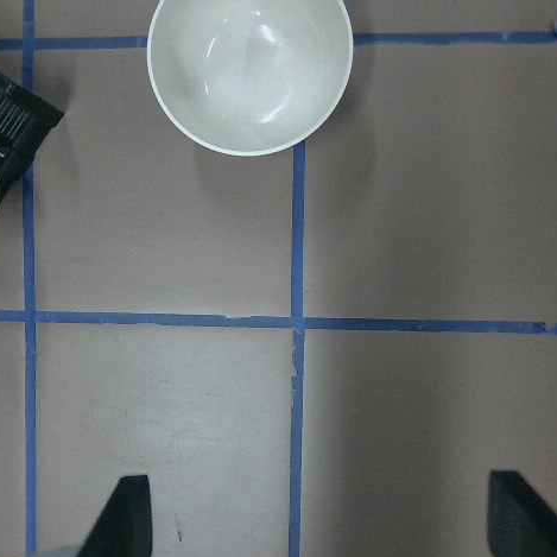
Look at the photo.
What's the forward offset of the white bowl at [249, 74] from the fingertips along the tool axis? A rough figure will do. 32 cm or so.
Should the TCP slide left or right to align with the white bowl at [249, 74]? Left!
From the gripper's perspective, how far above or below its aim is the white bowl at [249, 74]? A rough figure will do. Nudge it 20 cm up.
